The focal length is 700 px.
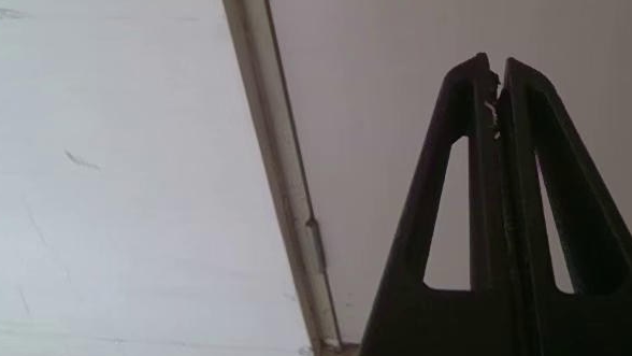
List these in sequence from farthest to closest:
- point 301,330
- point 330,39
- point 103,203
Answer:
point 301,330 > point 103,203 > point 330,39

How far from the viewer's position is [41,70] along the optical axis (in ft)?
2.576

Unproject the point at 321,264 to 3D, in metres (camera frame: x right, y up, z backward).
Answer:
(0.012, -0.116, -0.997)

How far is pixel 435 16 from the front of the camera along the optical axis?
2.212 ft

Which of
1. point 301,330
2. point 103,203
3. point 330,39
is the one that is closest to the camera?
point 330,39

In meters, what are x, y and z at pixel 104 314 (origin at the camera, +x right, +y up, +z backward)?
(-0.308, -0.199, -1.127)

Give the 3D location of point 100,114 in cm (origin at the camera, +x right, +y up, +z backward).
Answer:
(-23.5, 7.4, -81.7)

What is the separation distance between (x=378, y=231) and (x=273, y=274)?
16.5 cm

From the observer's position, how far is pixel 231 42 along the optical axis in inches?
27.95

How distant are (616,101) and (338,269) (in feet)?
1.527

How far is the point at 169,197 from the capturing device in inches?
35.37

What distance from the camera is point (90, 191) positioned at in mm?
917

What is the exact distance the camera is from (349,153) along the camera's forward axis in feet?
2.736

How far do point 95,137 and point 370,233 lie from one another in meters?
0.354

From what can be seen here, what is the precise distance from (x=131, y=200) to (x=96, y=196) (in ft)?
0.144

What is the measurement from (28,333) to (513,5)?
3.086 feet

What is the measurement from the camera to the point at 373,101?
771 mm

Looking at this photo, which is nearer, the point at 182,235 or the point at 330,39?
the point at 330,39

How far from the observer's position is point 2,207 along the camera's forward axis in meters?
0.975

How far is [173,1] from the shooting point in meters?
0.688

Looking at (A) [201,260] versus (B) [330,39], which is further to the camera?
(A) [201,260]

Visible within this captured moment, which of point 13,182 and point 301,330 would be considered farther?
point 301,330

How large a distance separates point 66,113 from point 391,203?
38.8 cm
